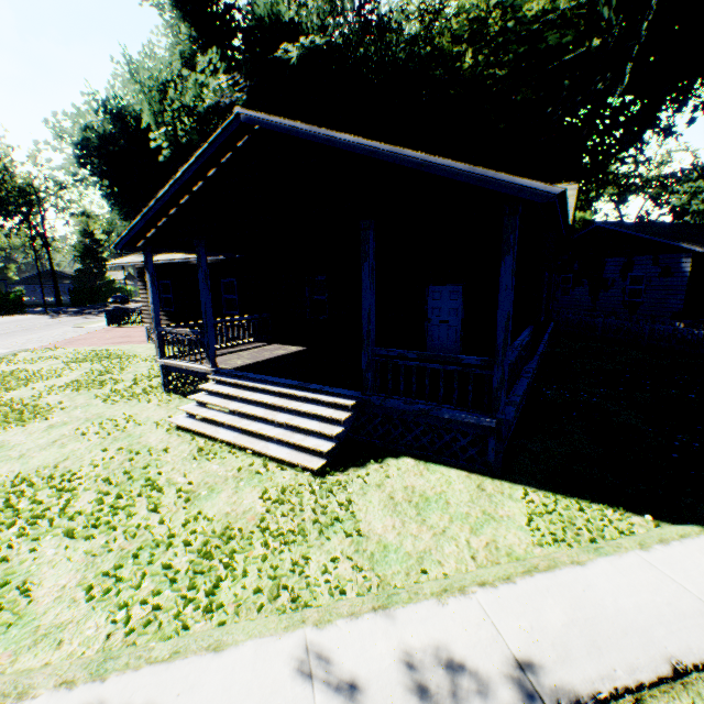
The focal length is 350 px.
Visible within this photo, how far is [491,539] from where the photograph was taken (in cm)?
466

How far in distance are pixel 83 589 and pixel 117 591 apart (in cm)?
44

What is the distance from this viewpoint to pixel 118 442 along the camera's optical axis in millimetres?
7695

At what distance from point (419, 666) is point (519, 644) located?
0.97m

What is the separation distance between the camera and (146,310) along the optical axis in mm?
20062

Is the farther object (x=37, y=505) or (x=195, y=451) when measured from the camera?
(x=195, y=451)

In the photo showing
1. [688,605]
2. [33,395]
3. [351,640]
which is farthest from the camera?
[33,395]

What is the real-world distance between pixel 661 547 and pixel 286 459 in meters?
5.51

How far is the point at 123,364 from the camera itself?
1503 centimetres

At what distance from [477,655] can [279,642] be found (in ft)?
5.91

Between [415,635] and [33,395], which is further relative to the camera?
[33,395]

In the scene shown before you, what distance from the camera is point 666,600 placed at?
12.0ft

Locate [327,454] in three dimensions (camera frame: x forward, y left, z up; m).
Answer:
(6.62, 0.47, -1.93)

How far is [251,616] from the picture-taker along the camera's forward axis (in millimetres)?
3646

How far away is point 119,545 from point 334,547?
2871mm

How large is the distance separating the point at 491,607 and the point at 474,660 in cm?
61

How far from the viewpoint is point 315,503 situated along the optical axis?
5453 mm

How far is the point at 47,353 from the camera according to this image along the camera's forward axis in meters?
17.9

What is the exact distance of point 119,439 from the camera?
25.8 ft

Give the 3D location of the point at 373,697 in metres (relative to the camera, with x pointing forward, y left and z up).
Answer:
(2.84, -0.17, -2.79)

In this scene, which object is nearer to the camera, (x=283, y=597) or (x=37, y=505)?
(x=283, y=597)

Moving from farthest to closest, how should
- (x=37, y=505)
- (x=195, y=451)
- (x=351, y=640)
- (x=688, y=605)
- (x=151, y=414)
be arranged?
1. (x=151, y=414)
2. (x=195, y=451)
3. (x=37, y=505)
4. (x=688, y=605)
5. (x=351, y=640)

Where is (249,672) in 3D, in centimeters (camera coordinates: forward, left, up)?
(303, 89, -276)
